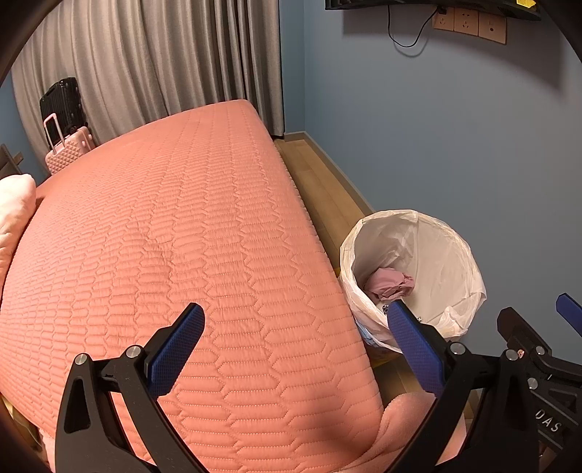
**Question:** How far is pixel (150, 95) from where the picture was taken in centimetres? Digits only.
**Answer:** 109.6

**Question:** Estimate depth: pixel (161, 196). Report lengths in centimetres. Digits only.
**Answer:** 45.5

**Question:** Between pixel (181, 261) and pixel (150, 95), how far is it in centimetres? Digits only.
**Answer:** 154.6

